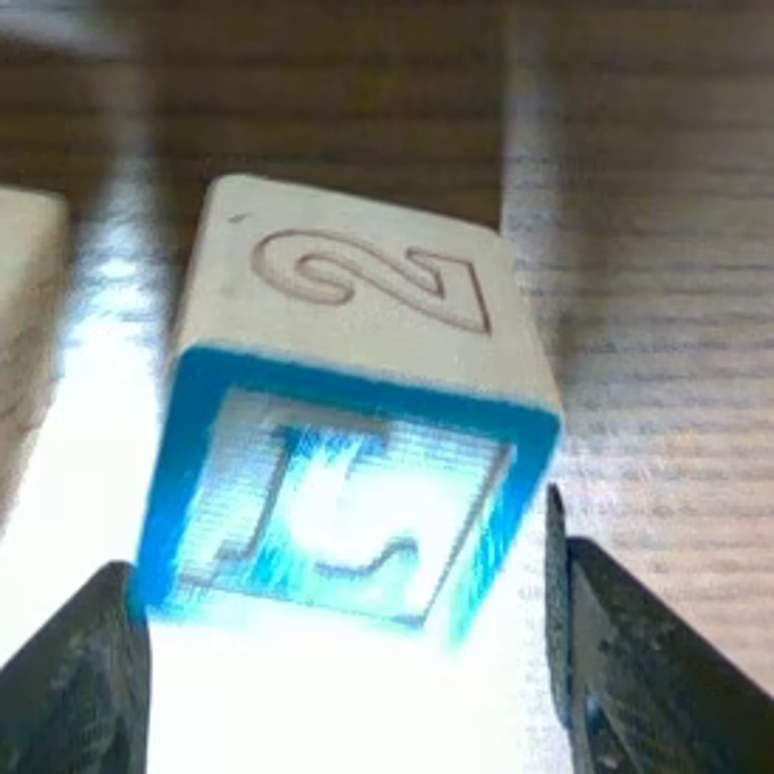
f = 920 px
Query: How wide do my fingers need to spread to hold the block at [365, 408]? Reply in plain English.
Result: The width of the block at [365, 408] is 1.2in.
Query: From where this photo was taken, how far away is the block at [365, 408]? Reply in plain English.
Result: From the lens, the block at [365, 408] is about 2.8in away.
